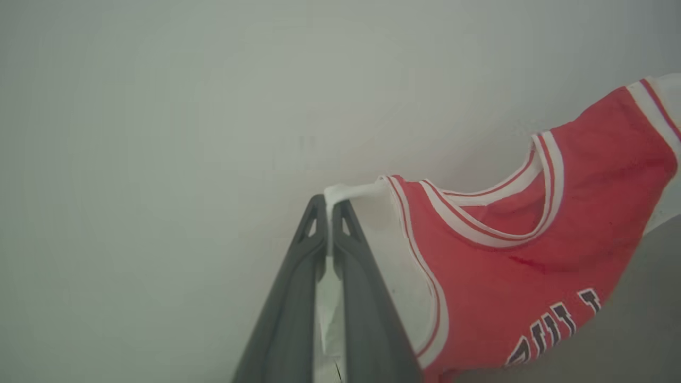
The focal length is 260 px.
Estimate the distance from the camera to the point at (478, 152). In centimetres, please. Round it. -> Roughly 37 cm
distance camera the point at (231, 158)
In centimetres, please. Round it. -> Roughly 31 cm
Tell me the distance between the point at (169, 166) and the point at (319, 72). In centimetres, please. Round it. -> Roughly 20 cm
